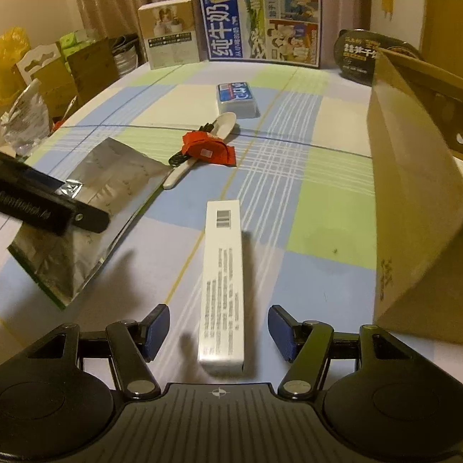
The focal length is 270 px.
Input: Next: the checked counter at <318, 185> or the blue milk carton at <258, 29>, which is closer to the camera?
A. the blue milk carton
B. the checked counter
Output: B
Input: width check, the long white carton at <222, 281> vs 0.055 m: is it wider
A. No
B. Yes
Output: A
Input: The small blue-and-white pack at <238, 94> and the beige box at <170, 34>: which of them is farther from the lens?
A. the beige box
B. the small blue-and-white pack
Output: A
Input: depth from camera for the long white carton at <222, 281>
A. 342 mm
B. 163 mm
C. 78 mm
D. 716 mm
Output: B
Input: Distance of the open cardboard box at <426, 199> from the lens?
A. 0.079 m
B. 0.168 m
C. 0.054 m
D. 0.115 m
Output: D
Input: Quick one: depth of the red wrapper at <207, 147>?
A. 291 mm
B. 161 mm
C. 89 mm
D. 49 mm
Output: A
